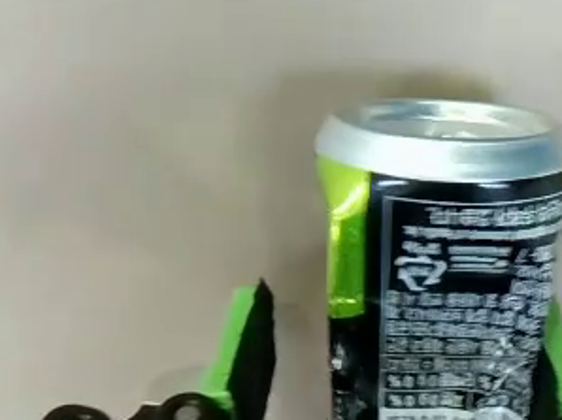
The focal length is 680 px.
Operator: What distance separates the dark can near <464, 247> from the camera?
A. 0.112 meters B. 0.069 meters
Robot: A. 0.112 meters
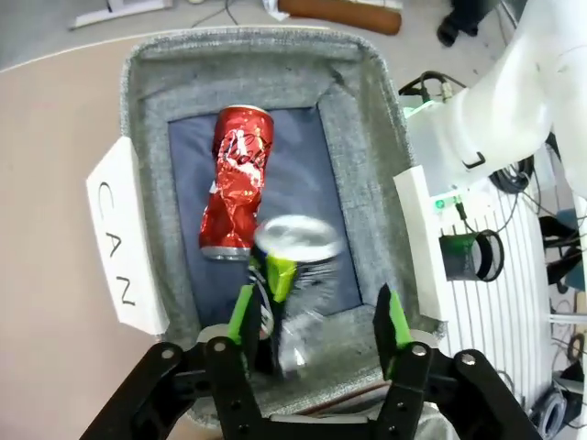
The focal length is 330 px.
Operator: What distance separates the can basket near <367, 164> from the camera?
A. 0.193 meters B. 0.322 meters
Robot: B. 0.322 meters
